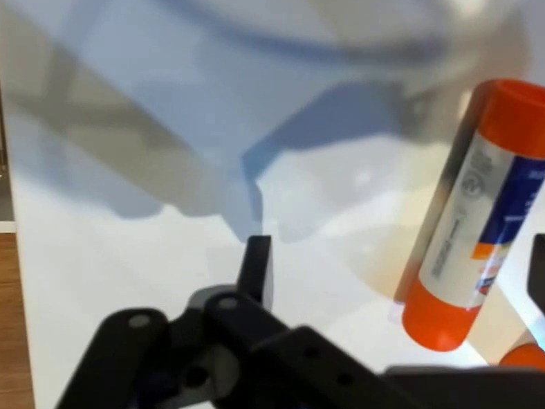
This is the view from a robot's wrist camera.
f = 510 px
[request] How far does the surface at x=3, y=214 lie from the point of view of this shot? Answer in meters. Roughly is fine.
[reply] About 0.47 meters from the camera.
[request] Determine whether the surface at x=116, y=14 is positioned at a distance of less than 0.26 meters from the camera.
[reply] yes
